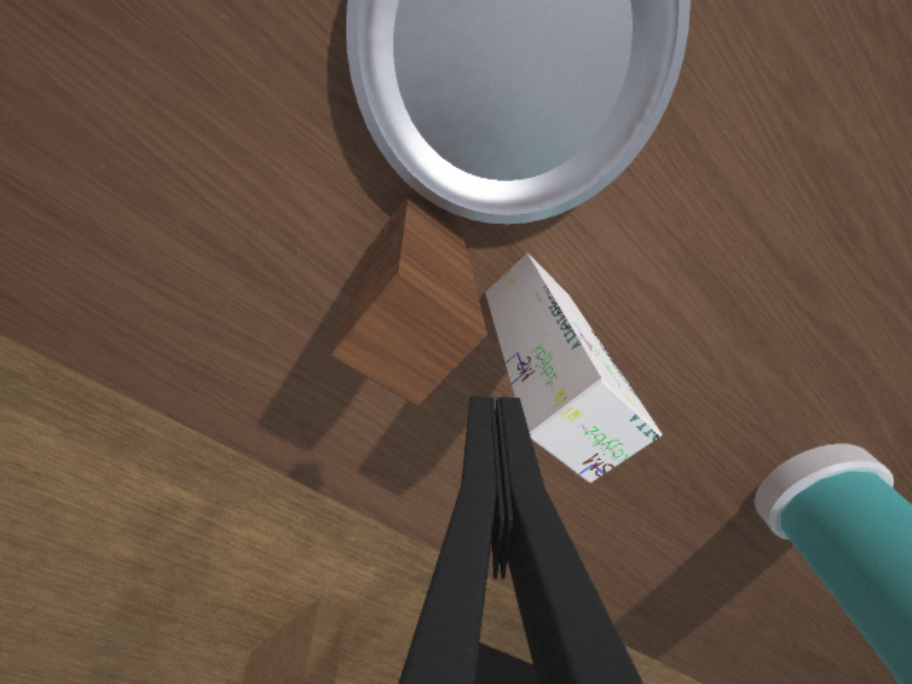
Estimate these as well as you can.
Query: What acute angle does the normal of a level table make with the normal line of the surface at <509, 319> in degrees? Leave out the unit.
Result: 90
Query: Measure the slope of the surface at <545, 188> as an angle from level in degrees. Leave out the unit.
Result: 34
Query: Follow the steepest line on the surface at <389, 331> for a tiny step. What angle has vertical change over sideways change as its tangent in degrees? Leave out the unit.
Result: 0
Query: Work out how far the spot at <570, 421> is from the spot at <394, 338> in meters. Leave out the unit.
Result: 0.06
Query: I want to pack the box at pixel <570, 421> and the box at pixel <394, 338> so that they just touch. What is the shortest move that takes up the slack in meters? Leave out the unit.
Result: 0.03
